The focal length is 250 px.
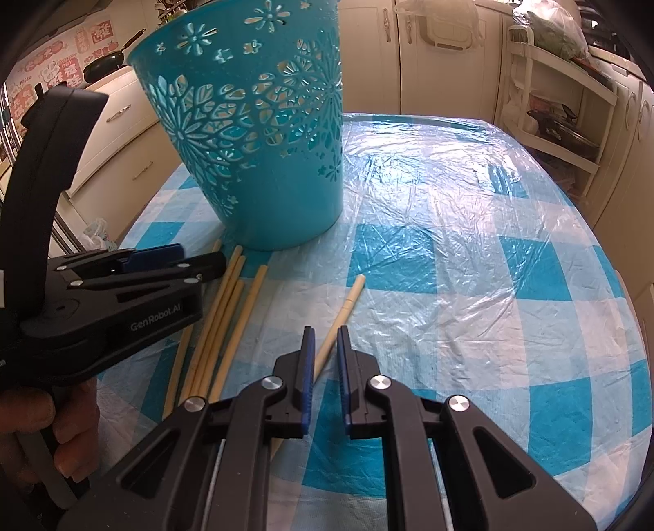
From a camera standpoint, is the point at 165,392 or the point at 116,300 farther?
the point at 165,392

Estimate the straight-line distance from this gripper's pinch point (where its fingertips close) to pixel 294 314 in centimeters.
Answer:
2.7

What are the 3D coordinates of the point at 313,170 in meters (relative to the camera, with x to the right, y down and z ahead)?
(-0.008, -0.059, 0.135)

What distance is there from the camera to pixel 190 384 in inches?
4.65

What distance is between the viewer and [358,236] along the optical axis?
174mm

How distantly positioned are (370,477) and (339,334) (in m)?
0.073

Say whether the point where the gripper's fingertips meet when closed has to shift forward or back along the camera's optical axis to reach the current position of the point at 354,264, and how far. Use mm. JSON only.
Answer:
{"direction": "forward", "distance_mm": 31}

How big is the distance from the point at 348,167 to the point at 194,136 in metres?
0.162

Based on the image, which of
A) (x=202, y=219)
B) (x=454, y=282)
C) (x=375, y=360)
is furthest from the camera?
(x=202, y=219)

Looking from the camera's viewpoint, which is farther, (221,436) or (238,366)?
(238,366)

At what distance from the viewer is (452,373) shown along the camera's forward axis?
0.109 m

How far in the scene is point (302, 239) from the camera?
0.173m

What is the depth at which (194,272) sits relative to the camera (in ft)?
0.403

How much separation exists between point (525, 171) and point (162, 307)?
336 millimetres

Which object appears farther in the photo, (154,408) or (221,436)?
(154,408)

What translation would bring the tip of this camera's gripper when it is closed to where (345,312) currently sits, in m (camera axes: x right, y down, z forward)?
(0.009, -0.015, 0.010)

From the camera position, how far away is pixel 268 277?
0.162 m

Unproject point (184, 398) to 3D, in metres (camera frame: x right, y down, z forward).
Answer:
(-0.080, 0.070, 0.113)

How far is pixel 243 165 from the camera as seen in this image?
0.115 meters

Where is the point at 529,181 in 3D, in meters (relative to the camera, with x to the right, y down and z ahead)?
(0.216, -0.098, 0.189)

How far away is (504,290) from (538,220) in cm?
9.7

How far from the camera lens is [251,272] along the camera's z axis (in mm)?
167

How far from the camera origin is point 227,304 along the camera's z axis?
151mm

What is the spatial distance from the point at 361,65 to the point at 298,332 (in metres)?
0.967

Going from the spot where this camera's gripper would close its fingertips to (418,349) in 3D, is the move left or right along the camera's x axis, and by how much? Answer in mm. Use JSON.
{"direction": "right", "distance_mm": 47}

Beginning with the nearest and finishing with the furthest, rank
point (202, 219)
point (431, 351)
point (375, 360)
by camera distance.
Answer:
point (375, 360)
point (431, 351)
point (202, 219)

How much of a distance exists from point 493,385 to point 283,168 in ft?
0.520
